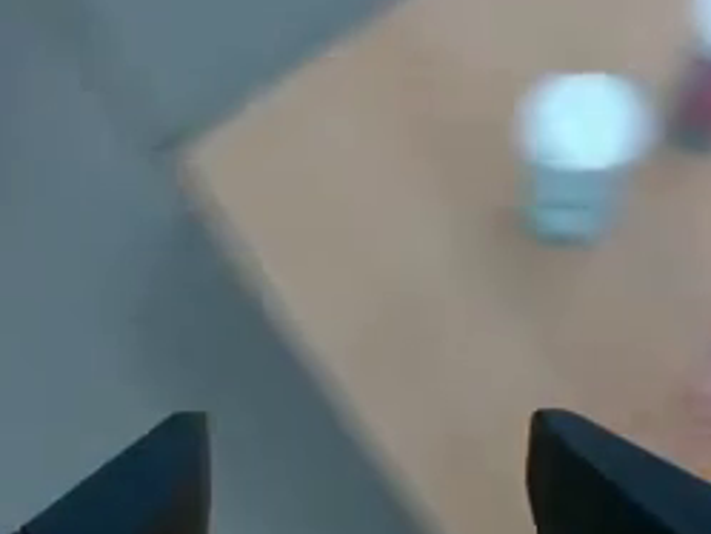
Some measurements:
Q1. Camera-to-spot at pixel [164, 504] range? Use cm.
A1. 7.9 centimetres

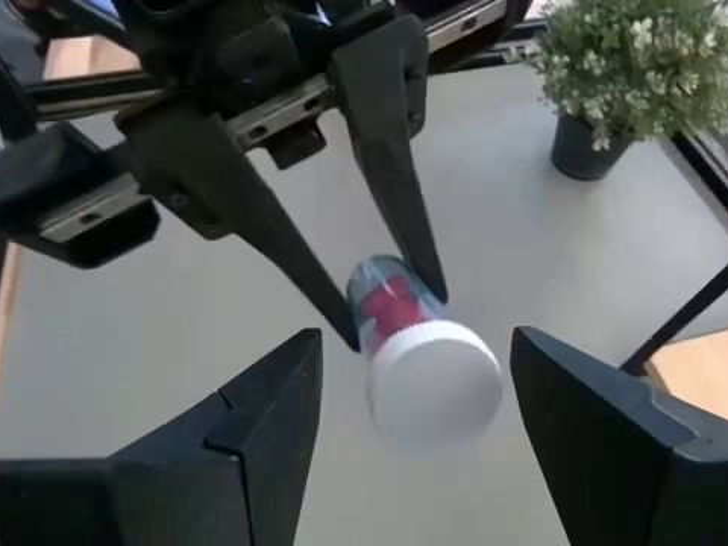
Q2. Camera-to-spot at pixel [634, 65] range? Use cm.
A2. 38.2 centimetres

